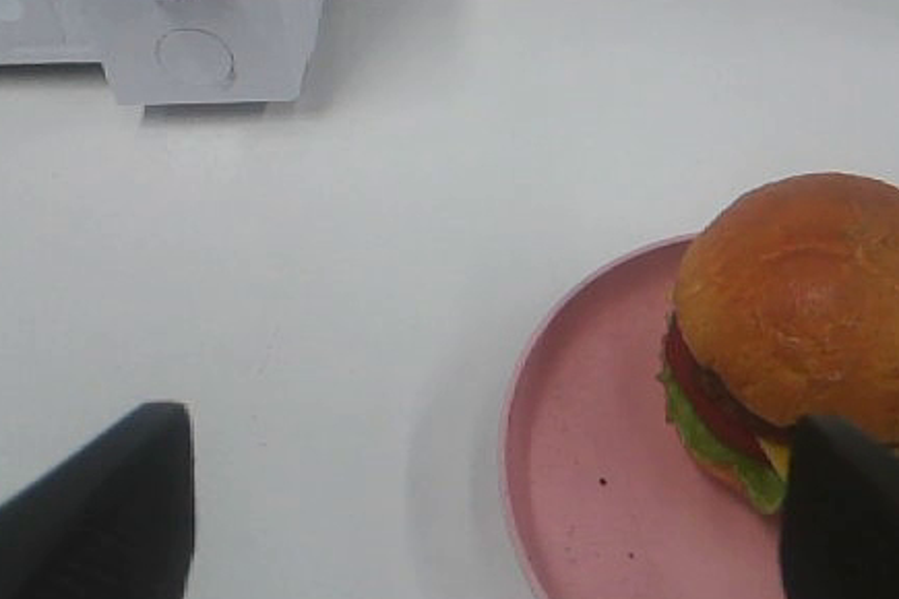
(1) Determine how far the end effector tips are from the burger. Measure in centimeters.
Solution: It measures 22.8 centimetres.
